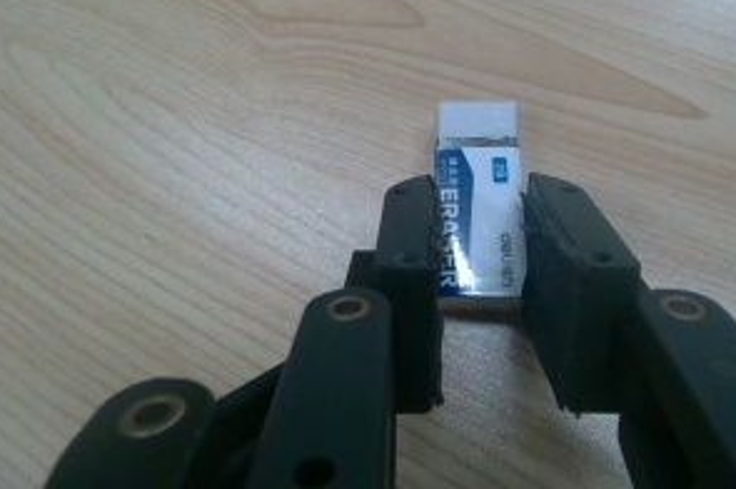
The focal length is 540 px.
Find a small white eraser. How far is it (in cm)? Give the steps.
Pixel: (477, 210)
Edge pixels: (443, 202), (520, 199)
Span in the image = √((520 - 443)² + (202 - 199)²) = 77 px
True span ≈ 1.3 cm
Depth = focal length · true span / span in the image = 540 · 1.3 / 77 = 9.1 cm
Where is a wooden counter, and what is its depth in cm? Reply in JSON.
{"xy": [155, 78], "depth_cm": 13.7}
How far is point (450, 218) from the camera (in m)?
0.09
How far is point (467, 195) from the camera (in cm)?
9.2
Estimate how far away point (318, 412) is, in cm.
5.1
